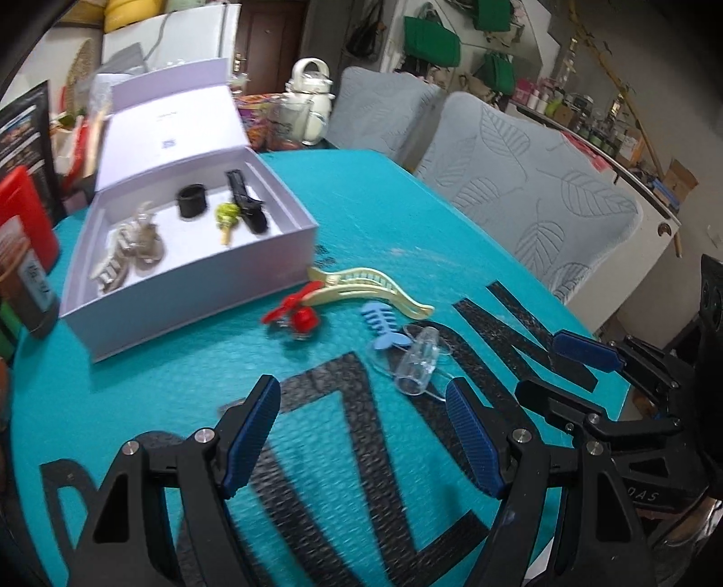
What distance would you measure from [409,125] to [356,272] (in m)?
0.586

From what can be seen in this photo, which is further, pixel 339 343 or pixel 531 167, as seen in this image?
pixel 531 167

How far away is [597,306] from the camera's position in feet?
3.029

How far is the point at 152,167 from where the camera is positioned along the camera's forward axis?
245 millimetres

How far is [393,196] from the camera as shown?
38.1cm

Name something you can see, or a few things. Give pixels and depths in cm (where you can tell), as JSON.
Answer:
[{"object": "teal desk", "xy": [407, 204], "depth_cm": 37.4}, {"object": "clear clip", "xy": [418, 365]}]

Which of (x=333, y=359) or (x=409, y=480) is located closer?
(x=409, y=480)

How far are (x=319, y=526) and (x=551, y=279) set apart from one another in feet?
1.545

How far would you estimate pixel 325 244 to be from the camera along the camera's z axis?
0.937 ft

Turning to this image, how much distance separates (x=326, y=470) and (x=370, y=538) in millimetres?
53

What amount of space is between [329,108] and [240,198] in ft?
1.235

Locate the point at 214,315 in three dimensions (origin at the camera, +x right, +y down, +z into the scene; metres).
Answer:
(-0.118, 0.008, 0.204)

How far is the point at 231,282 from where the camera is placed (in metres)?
0.196

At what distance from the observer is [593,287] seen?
910mm

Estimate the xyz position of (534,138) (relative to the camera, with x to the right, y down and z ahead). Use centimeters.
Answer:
(34.0, -32.6, 38.7)

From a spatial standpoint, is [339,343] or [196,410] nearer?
[196,410]

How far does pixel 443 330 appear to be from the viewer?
9.43 inches

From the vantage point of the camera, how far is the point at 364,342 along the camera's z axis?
0.217 metres
